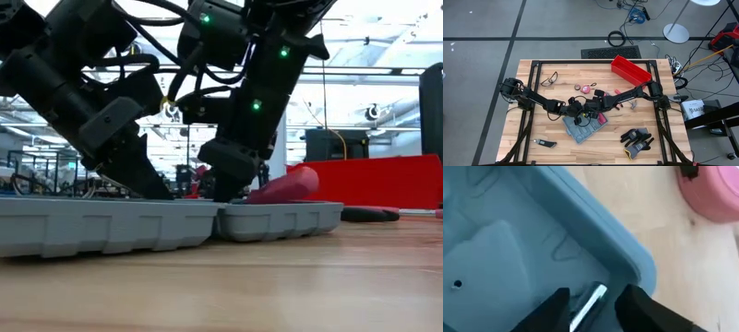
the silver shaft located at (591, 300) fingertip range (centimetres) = 0.4
